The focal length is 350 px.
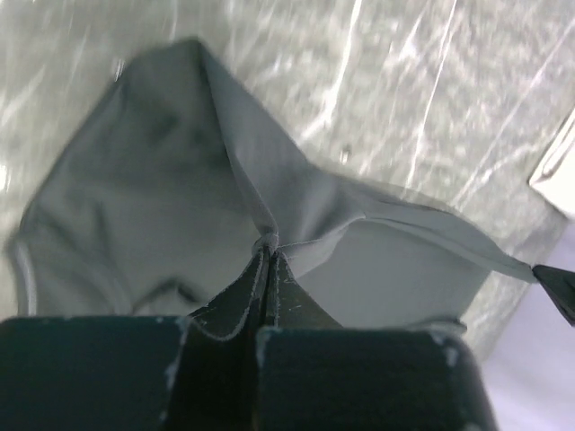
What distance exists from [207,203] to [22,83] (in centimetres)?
12.2

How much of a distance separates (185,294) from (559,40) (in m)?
0.463

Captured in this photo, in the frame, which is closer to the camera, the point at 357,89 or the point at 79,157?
the point at 79,157

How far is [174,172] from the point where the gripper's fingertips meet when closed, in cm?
11.4

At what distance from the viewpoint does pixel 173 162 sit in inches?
8.92

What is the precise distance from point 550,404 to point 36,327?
0.910 m

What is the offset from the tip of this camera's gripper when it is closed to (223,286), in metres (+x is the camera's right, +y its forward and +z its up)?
(-0.046, 0.139, -0.039)

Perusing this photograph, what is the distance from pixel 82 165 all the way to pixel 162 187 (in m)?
0.048

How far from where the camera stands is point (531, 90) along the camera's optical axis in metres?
0.393

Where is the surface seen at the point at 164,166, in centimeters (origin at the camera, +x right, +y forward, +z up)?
(-7.8, 22.5, 3.3)

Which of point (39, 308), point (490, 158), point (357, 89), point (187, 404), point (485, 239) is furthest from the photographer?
point (485, 239)

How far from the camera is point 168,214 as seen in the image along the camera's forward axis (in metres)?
0.239

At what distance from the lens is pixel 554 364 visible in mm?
667

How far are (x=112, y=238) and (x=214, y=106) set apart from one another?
0.107 meters

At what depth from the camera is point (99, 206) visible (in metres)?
0.213

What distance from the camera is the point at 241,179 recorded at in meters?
0.245

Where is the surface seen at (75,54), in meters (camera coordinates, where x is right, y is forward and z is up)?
(-0.106, 0.174, 0.082)

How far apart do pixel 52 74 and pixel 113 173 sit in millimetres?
60

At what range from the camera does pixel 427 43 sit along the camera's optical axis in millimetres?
286

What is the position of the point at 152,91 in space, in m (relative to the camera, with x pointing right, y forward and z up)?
(-0.076, 0.200, 0.072)

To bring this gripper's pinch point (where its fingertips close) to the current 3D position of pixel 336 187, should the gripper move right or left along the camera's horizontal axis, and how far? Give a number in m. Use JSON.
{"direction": "right", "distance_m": 0.049}

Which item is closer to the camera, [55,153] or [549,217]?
[55,153]

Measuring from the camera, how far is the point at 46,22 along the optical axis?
0.163 meters

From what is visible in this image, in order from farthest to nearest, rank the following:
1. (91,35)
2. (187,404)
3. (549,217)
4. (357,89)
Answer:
1. (549,217)
2. (357,89)
3. (91,35)
4. (187,404)

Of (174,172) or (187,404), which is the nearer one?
(187,404)

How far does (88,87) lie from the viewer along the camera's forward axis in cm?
18.3

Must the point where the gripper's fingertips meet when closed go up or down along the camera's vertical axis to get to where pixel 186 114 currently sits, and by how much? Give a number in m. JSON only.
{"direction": "up", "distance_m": 0.081}
